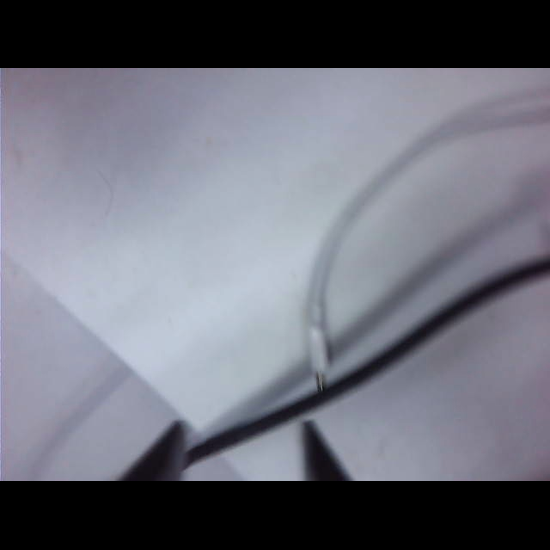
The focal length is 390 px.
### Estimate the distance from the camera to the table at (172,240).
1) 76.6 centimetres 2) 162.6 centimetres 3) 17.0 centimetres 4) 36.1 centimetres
3)

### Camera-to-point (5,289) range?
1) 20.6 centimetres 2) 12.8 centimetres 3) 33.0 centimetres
1)

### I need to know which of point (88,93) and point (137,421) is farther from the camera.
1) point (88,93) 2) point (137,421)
2)

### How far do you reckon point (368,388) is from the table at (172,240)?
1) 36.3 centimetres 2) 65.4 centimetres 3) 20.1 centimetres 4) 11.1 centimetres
4)

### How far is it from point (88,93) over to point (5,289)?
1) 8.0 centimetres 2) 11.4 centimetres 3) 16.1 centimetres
2)

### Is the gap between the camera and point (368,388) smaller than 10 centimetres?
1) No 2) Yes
1)

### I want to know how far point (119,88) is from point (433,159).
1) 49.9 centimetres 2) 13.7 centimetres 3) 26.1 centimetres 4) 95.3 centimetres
2)

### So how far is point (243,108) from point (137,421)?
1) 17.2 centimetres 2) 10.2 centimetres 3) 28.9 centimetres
1)

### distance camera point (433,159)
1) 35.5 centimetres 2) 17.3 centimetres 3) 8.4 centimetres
2)

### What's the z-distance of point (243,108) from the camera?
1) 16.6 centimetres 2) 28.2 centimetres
1)

